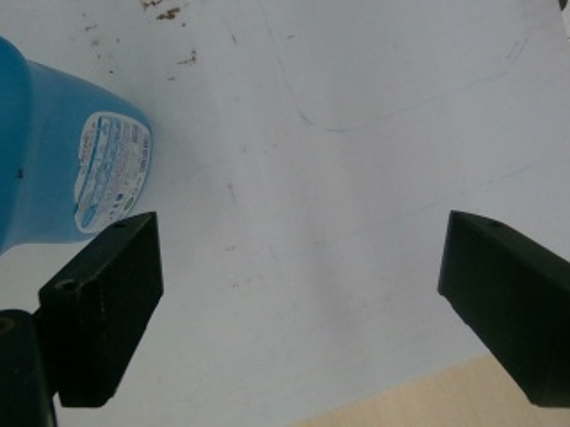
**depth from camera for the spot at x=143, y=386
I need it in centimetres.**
27.7 centimetres.

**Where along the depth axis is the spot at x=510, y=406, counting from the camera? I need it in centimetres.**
31.3 centimetres.

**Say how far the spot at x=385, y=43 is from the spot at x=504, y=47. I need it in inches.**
3.4 inches.

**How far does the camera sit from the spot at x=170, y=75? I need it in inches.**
10.2 inches.

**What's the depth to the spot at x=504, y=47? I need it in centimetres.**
28.1 centimetres.

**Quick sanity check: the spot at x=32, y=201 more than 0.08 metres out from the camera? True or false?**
True.

